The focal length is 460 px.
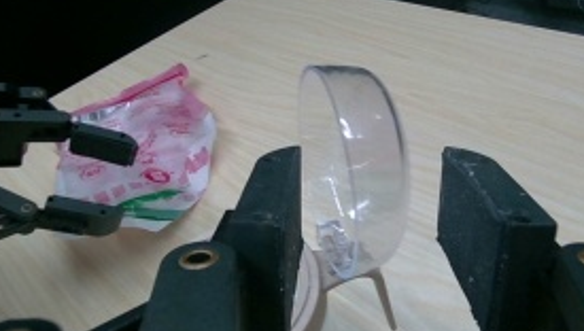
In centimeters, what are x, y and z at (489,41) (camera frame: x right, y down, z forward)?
(21.3, -13.4, 47.6)

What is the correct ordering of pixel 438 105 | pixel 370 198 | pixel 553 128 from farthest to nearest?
pixel 438 105 → pixel 553 128 → pixel 370 198

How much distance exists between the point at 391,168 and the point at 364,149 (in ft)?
0.04

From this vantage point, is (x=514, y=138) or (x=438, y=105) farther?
(x=438, y=105)

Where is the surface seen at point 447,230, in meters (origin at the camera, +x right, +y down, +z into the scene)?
(0.034, 0.014, 0.100)

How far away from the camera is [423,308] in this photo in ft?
0.91

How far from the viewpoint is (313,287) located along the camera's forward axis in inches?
7.86

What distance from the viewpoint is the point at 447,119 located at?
1.306 ft

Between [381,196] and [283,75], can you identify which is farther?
[283,75]

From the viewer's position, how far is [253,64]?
538 mm

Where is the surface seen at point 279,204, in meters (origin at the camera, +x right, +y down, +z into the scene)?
(-0.002, 0.006, 0.077)

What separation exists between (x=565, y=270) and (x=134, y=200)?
32.7cm

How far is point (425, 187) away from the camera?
0.35m

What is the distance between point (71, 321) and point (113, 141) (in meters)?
0.13

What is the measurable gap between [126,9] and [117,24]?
0.149 feet

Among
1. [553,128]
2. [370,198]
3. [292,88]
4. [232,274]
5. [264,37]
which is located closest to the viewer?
[232,274]

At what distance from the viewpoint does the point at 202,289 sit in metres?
0.06

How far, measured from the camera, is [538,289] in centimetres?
7.1

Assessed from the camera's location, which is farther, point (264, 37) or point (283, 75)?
point (264, 37)

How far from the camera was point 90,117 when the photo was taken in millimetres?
470

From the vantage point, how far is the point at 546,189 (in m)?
0.32

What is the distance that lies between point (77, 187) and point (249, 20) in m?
0.35
